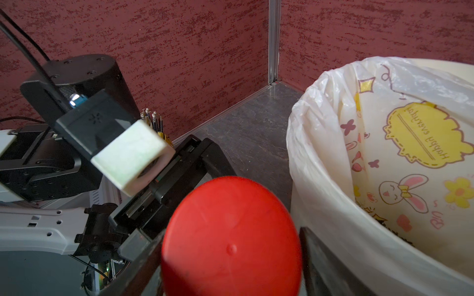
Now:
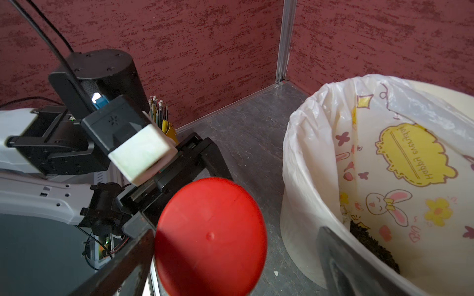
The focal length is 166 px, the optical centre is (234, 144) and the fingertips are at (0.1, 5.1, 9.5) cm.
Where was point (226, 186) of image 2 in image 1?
[239, 184]
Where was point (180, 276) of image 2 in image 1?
out of view
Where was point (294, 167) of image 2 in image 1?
[304, 160]
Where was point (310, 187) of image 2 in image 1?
[327, 180]
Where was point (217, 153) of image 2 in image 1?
[219, 153]
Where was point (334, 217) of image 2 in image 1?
[361, 208]
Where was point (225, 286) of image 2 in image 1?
out of view
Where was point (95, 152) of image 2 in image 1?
[82, 169]
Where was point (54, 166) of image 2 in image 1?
[37, 190]
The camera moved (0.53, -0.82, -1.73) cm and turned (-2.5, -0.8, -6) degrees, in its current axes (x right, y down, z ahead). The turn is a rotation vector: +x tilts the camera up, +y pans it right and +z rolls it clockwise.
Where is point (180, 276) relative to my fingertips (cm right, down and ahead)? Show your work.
Match in image 1: out of view, so can't triangulate
Depth by eye ~ 8.5 cm
Right of the camera ~ -2.8 cm
Down from the camera ~ 6.3 cm
Offset = (right, down, depth) - fingertips = (-2.8, 6.3, 8.5) - (0.1, 5.1, 9.5) = (-2.9, 1.2, -1.0) cm
If I closed now, would that point be between the fingertips? maybe
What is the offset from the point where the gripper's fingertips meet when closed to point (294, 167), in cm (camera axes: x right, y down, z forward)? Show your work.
Match in image 1: (304, 160)
Lens distortion: small
Without the rotation = (304, 160) rotated by (2.5, 0.8, 6) degrees = (305, 160)
Disparity in x = 305 - 294 = 11 px
Pixels from centre = 305 - 234 = 71 px
Depth = (focal length * move right - pixels from centre * move ahead) / disparity = (166 * 0.53 - 71 * (-1.73)) / 11 = (87.98 - (-122.83)) / 11 = 210.81 / 11 = 19.2 cm
Right of the camera ~ 7.0 cm
Down from the camera ~ 2.4 cm
Offset = (right, down, depth) - fingertips = (7.0, 2.4, 19.2) - (0.1, 5.1, 9.5) = (6.9, -2.7, 9.7) cm
If I closed now, would that point be between the fingertips? no
